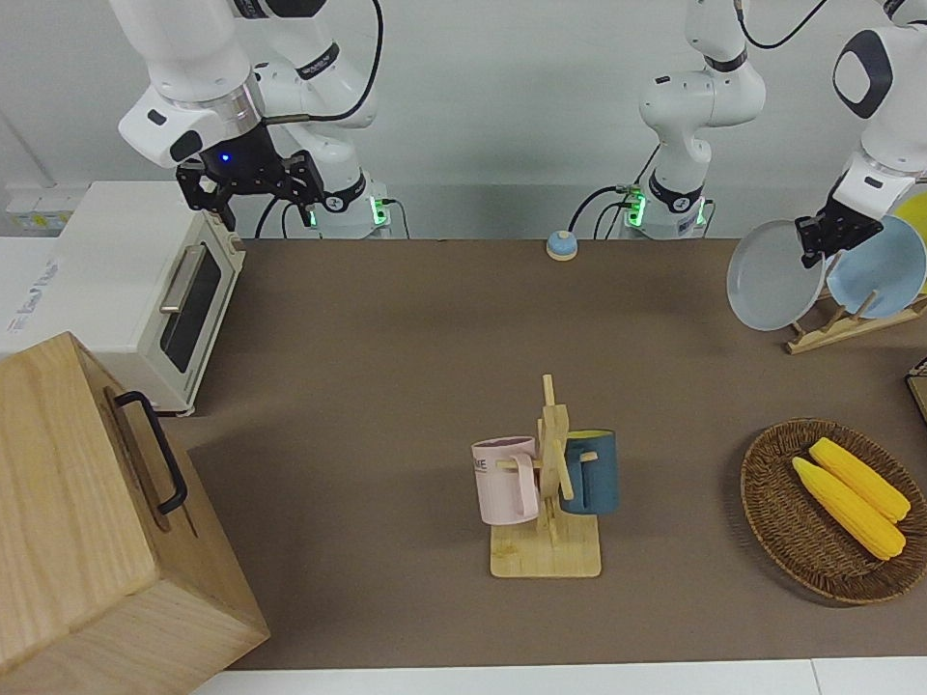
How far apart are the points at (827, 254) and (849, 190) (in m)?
0.190
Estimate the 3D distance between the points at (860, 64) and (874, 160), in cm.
11.5
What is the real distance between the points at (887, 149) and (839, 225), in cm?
14.5
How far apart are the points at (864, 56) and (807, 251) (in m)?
0.275
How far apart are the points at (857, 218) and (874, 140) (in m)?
0.114
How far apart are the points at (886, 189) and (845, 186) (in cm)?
4.8
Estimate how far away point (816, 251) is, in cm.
89.4
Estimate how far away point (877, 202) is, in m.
0.728
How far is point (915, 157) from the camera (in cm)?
71.1
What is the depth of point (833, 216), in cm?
83.4
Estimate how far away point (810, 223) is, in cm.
85.3
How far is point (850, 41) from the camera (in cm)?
73.1
